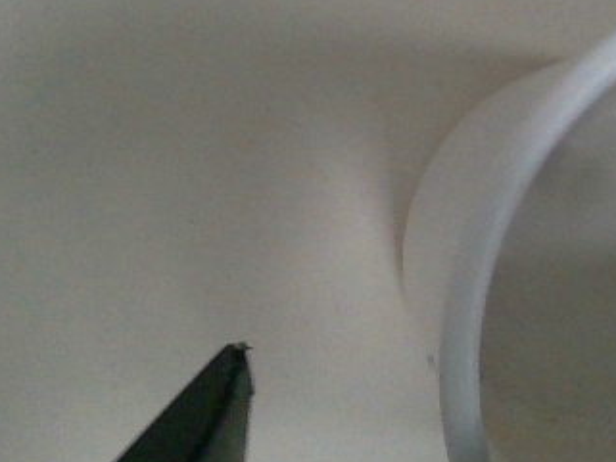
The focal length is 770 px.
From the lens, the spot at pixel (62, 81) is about 167 mm away.
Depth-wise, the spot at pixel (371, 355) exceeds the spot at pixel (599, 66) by 89 mm.
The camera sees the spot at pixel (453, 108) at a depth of 165 mm.
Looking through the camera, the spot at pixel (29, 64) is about 166 mm away.
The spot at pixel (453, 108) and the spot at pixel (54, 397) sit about 108 mm from each other.
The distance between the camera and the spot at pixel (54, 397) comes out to 174 mm.
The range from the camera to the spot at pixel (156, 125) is 167 mm.
